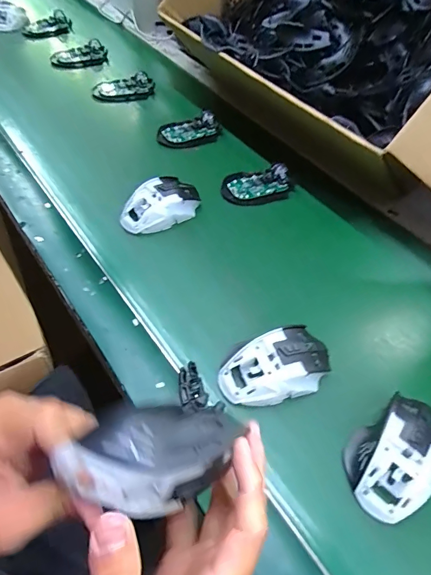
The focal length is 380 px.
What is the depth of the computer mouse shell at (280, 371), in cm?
37.8
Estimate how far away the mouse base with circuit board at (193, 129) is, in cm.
64.1
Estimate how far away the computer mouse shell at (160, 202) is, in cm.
50.9
